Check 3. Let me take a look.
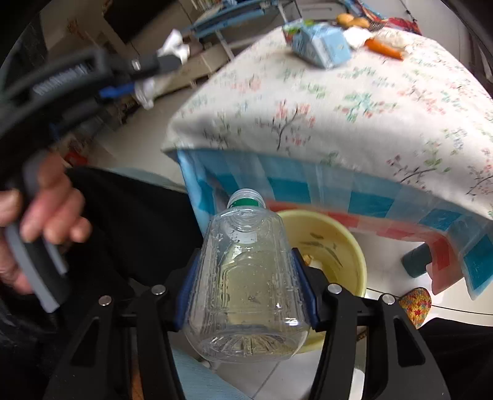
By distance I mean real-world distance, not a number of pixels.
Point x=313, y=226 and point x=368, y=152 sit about 17.6 centimeters from each other.
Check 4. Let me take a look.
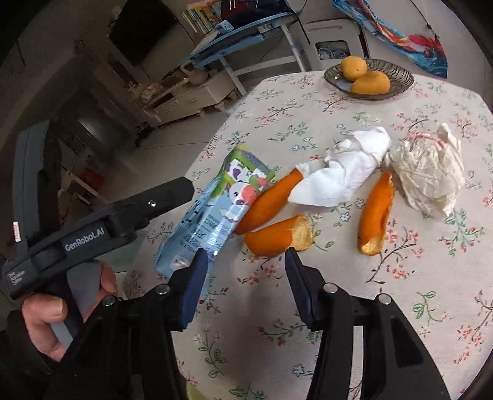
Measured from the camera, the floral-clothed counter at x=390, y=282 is 9.3 centimeters away.
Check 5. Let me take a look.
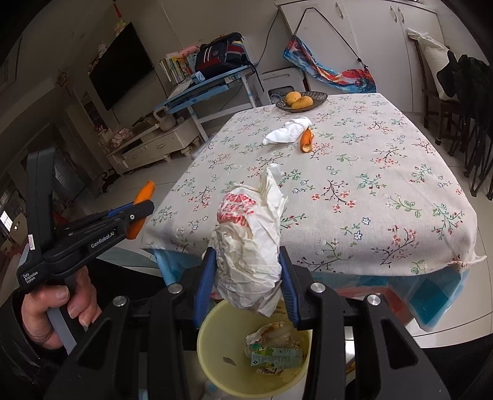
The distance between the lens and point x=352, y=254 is 16.3 centimeters.
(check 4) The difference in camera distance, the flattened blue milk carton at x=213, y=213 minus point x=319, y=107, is -8.4 centimeters.
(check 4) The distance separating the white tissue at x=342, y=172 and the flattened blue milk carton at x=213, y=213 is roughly 10.2 centimeters.
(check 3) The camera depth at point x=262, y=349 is 6.9 centimeters.
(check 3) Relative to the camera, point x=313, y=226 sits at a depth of 27.3 centimeters.
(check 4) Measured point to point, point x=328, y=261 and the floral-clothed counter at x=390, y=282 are 5.1 centimeters apart.
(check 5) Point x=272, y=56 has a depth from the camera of 111.7 centimeters.
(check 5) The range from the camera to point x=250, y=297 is 9.7 centimeters.
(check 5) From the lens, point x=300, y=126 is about 32.7 centimeters away.
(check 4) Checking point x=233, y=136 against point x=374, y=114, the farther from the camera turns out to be point x=233, y=136.
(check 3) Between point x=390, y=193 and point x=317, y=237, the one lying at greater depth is point x=317, y=237.
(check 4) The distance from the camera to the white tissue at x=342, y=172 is 12.9 centimeters.
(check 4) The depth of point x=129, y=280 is 21.1 centimeters.
